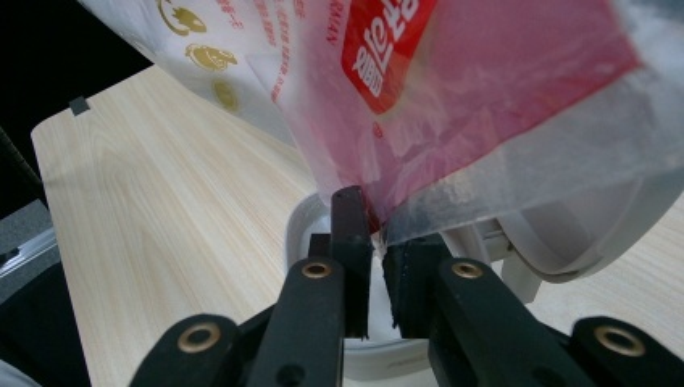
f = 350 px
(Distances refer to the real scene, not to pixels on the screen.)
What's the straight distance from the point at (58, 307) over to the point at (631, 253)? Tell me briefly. ~50.0 cm
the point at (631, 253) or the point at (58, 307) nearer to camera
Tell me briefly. I'd say the point at (631, 253).
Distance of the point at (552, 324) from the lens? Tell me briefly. Approximately 20.0 cm.
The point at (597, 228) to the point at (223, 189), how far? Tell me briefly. roughly 29.0 cm
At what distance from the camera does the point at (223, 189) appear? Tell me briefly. Looks like 32.1 cm.
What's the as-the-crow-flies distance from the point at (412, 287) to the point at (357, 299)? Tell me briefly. Somewhere around 1.3 cm.
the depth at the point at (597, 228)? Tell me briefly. Around 8.7 cm.
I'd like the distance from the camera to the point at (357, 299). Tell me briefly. Roughly 8.0 cm.
